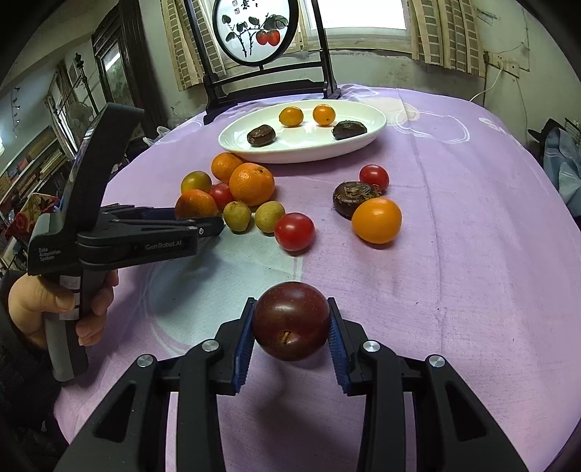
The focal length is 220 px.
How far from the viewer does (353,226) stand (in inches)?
6.68

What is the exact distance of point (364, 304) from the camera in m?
0.137

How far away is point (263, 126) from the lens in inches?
11.79

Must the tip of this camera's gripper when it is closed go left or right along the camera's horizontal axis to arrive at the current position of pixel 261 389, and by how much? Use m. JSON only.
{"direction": "left", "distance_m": 0.019}

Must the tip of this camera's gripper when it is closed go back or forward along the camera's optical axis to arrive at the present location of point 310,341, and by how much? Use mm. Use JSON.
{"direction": "back", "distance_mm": 38}

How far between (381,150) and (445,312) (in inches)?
8.77

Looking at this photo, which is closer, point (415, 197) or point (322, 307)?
point (322, 307)

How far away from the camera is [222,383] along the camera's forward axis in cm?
6.0

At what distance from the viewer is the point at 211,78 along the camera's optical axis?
0.477 m

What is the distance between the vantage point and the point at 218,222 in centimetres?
19.8

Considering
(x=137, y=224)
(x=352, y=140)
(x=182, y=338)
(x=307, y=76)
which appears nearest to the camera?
(x=137, y=224)

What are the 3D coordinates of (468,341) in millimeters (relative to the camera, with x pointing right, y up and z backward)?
(113, -60, -100)

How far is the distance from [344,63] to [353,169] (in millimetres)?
974

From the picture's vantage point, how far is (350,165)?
24.5 cm

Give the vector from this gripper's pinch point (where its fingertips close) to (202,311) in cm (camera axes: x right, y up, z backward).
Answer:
(-6.9, -1.2, -2.6)

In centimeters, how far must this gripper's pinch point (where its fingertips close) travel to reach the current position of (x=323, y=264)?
4.8

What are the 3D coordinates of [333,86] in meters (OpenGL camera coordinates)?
(0.098, 0.383, -0.426)

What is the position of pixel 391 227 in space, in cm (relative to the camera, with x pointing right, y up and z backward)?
(7.1, 1.4, -14.8)

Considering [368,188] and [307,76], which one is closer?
[368,188]

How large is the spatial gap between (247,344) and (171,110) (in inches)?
72.31

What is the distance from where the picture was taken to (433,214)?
0.174 metres

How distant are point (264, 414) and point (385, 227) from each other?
0.145 metres

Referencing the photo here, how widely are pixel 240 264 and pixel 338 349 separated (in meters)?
0.118

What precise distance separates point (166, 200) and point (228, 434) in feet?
0.949

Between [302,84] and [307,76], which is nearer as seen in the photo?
[302,84]

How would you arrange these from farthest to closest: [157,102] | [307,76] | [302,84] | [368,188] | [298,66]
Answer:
[157,102] → [307,76] → [302,84] → [298,66] → [368,188]

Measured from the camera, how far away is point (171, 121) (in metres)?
1.299
